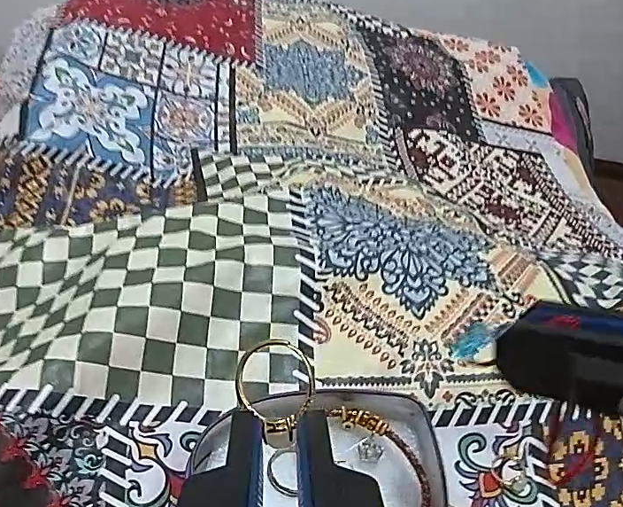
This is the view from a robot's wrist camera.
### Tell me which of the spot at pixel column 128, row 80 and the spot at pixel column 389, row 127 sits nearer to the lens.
The spot at pixel column 128, row 80.

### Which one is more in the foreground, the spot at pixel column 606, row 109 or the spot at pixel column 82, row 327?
The spot at pixel column 82, row 327.

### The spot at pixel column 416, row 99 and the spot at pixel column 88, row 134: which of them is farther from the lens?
The spot at pixel column 416, row 99.

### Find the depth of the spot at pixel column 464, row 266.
31.1 cm.

